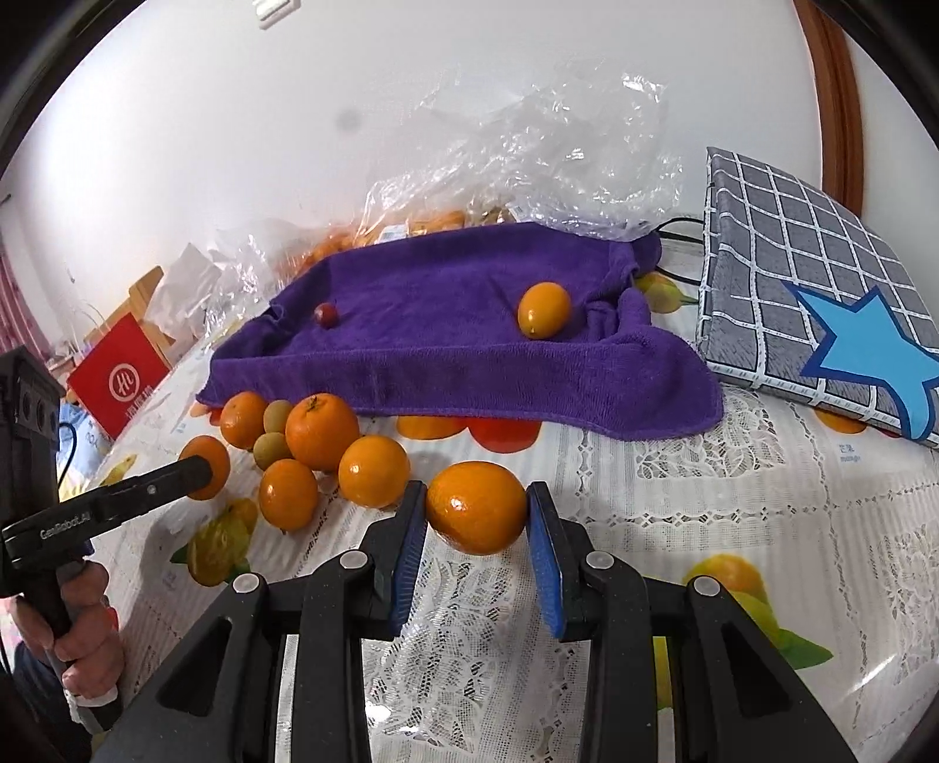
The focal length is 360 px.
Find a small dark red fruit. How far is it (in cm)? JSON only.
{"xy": [326, 316], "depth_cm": 30.2}
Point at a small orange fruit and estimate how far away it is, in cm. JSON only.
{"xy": [477, 508], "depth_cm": 10.4}
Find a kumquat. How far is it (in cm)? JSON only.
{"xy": [544, 310], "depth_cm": 21.0}
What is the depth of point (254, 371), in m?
0.235
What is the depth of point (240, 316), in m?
0.408
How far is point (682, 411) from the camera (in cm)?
15.1
